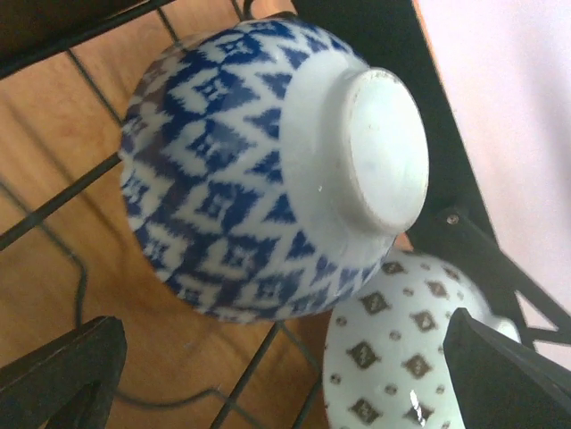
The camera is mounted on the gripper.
Which way, left or right, should the diamond bowl at pixel [402, 358] be dragged across the image to reach the blue-and-white patterned bowl at pixel [259, 170]?
a: right
b: left
=> b
Imagine the robot picked up the diamond bowl at pixel [402, 358] and placed it at the blue-and-white patterned bowl at pixel [259, 170]. Would it have moved the object closer to the camera or farther from the camera?
a: farther
b: closer
=> b
Is the blue-and-white patterned bowl at pixel [259, 170] too broad to fit between fingers with a 70 mm opening?
a: No
b: Yes
=> b
